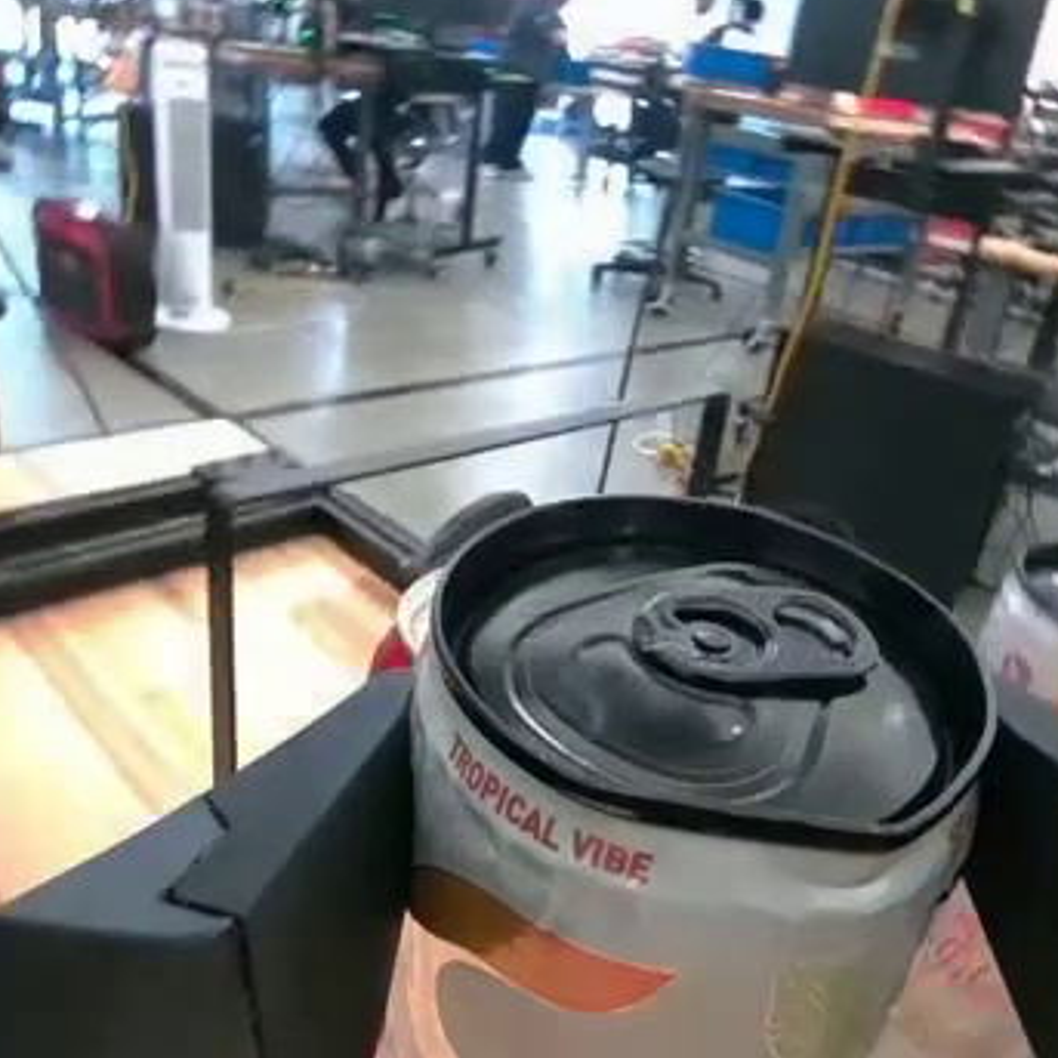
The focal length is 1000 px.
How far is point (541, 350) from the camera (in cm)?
377.0
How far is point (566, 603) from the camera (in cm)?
9.9
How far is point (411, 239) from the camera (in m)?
4.615
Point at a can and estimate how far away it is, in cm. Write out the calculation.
Location: (707, 720)
Edges: (416, 780), (970, 823)
Size in pixels = sqrt((970 - 416)^2 + (823 - 780)^2) = 556 px
True size ≈ 4.7 cm
Distance from the camera = focal length * true size / size in pixels = 1000 * 4.7 / 556 = 8.5 cm
